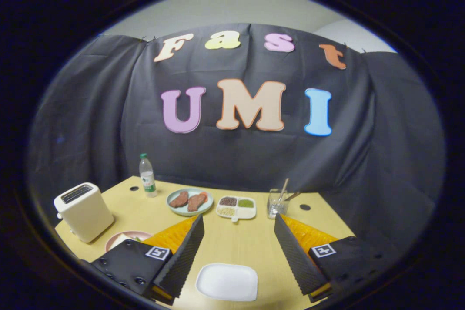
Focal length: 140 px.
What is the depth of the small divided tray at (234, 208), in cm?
56.0
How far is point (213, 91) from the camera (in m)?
0.608
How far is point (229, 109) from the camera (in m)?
0.628
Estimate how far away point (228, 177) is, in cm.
74.6
